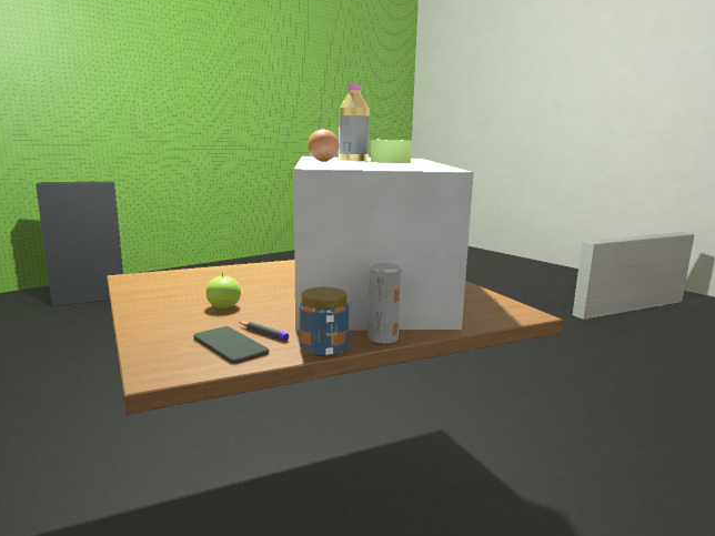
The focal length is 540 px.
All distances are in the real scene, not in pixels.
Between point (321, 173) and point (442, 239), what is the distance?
242 millimetres

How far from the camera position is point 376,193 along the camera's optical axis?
3.056 ft

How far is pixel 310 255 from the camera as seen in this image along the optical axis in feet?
3.116

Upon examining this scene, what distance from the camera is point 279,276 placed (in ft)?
4.404

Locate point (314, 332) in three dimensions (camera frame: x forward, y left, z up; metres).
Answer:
(0.853, 0.068, -0.102)

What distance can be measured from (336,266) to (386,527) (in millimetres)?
762

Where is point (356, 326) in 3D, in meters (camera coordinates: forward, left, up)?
(0.988, 0.002, -0.108)

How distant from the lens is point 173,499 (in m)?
1.422

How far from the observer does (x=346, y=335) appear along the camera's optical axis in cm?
88.1

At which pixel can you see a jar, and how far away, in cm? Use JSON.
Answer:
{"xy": [323, 321], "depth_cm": 84.7}

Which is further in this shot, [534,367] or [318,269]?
[534,367]

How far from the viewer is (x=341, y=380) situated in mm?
2141

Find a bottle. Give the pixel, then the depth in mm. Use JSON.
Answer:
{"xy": [353, 127], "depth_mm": 1196}

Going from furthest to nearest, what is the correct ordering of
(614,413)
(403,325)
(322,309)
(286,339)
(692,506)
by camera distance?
(614,413), (692,506), (403,325), (286,339), (322,309)

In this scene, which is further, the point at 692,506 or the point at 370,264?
the point at 692,506

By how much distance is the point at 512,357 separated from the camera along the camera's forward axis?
2394mm

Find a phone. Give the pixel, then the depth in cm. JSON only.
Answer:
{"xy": [231, 344], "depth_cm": 88.8}

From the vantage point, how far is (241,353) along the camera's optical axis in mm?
853

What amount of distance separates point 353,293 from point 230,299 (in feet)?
0.861

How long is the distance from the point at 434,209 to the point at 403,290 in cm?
15.6
